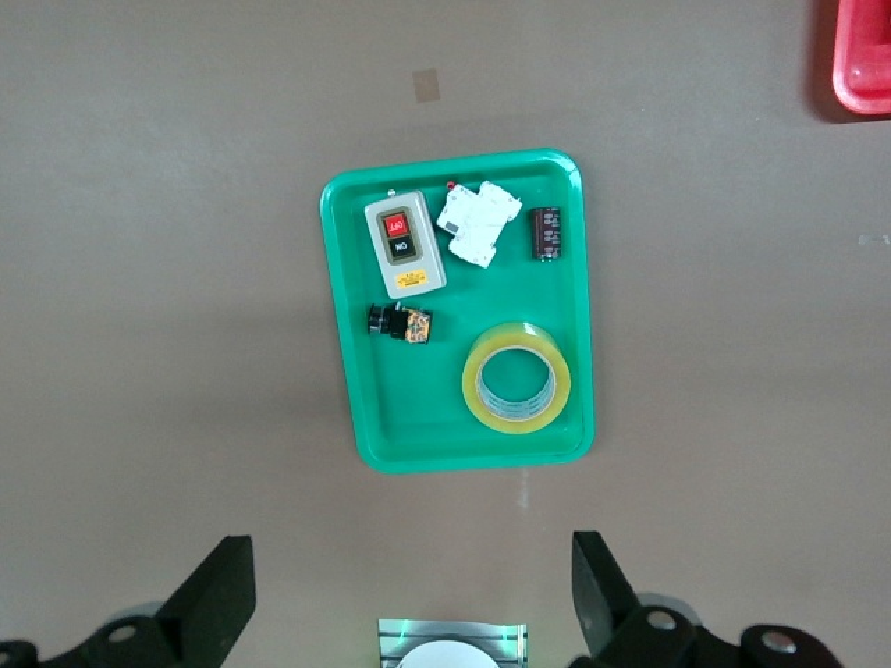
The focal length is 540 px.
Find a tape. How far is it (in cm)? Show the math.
Pixel: (506, 416)
Edges: (516, 323), (516, 433)
Size in pixels = 433 − 323 = 110 px
Actual size ≈ 11.5 cm
Depth = focal length × actual size / size in pixels = 540 × 11.5 / 110 = 56.5 cm
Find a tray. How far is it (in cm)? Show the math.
Pixel: (415, 425)
Edges: (448, 159), (470, 468)
Size in pixels = √((470 − 448)² + (468 − 159)²) = 310 px
Actual size ≈ 33.0 cm
Depth = focal length × actual size / size in pixels = 540 × 33.0 / 310 = 57.5 cm
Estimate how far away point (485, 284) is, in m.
0.578
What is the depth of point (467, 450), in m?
0.613
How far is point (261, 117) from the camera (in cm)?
55.3
